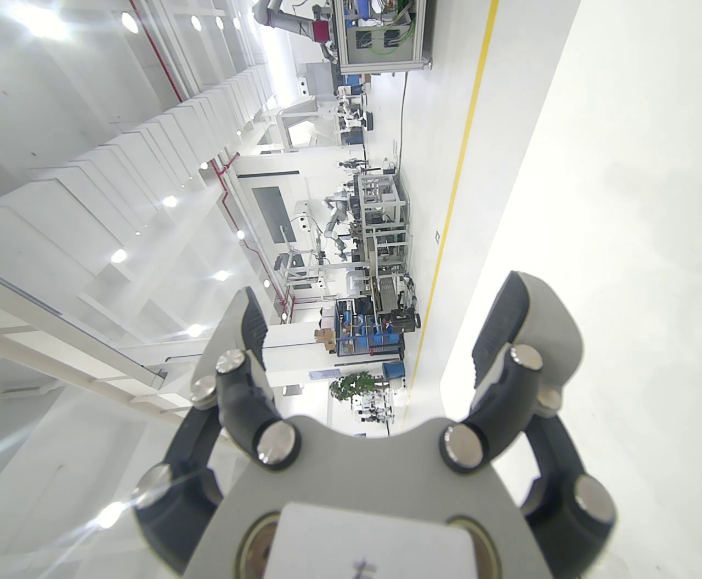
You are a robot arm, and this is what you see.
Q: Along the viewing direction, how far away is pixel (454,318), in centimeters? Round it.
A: About 262 centimeters.
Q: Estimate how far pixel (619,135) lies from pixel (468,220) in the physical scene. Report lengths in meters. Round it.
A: That's roughly 2.02 meters.
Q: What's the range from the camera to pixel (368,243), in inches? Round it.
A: Maybe 175 inches.
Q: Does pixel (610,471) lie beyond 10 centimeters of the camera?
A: Yes.
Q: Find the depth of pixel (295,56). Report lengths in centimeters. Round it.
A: Roughly 541 centimeters from the viewpoint.
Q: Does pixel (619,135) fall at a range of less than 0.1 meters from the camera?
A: No.
